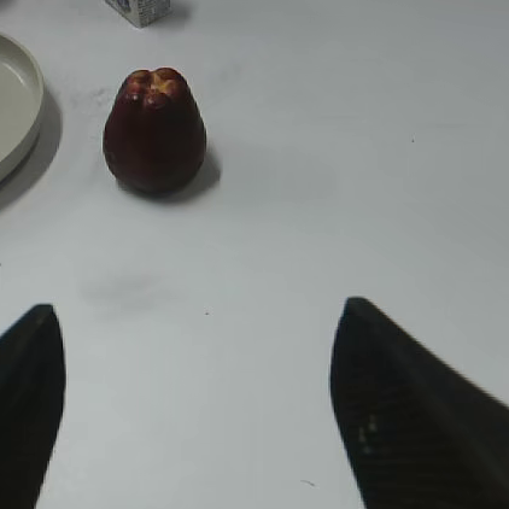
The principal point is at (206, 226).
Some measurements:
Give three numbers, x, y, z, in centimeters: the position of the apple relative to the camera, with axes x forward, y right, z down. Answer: (37.4, -3.3, -5.1)
